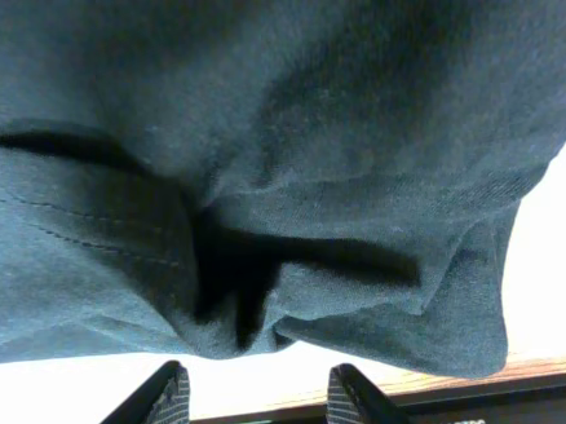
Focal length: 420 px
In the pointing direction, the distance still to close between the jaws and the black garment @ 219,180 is 25 millimeters.
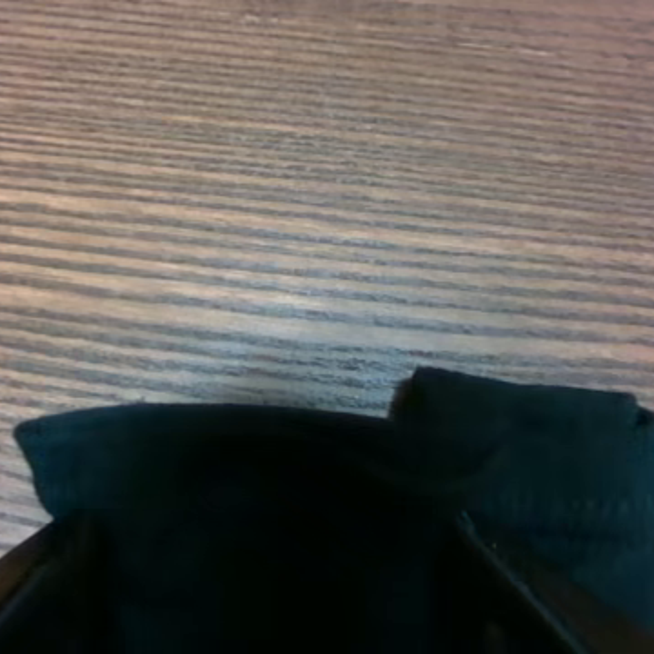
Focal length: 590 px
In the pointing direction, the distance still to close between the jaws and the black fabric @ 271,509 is 6 millimeters.
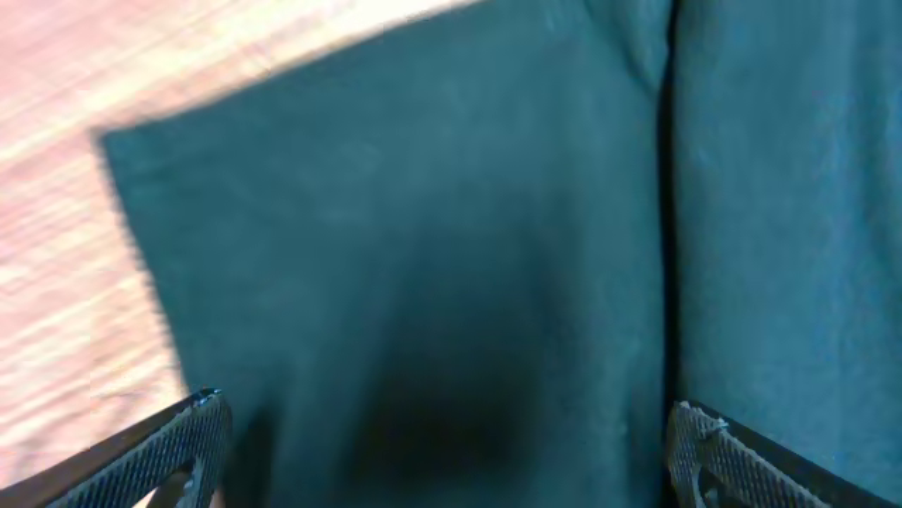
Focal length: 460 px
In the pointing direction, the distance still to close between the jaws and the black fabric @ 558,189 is 62 millimeters.
